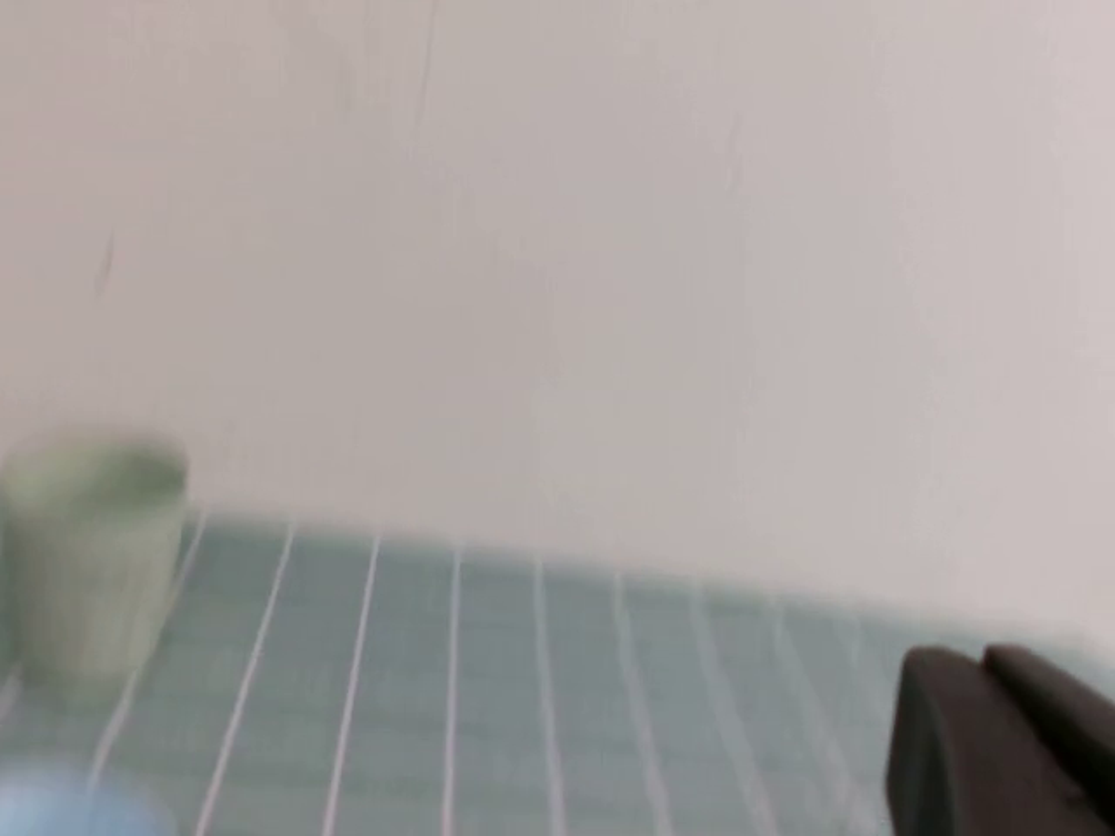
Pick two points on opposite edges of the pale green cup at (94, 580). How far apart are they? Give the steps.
True span ≈ 12.5 cm
Edge pixels: (94, 434), (94, 704)
Span in pixels = 704 - 434 = 270 px
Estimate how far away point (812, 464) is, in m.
0.662
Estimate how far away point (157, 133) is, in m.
0.547
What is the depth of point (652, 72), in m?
0.553
